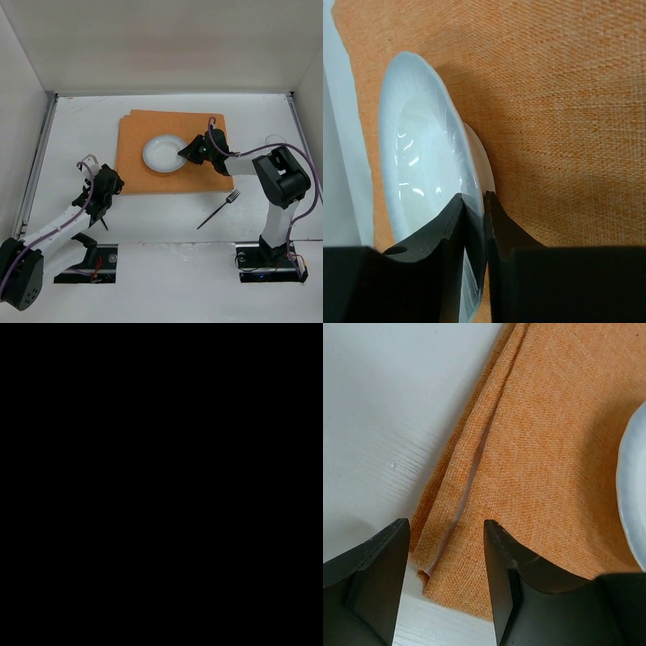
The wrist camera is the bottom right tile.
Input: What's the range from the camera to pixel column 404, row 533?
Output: Roughly 13.2 cm.
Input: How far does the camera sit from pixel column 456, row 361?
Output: Depth: 20.4 cm.
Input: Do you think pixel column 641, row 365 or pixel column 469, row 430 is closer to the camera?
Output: Pixel column 469, row 430 is closest.
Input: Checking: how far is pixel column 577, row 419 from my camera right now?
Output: I'd say 24.4 cm.
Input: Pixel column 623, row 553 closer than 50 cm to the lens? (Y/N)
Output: Y
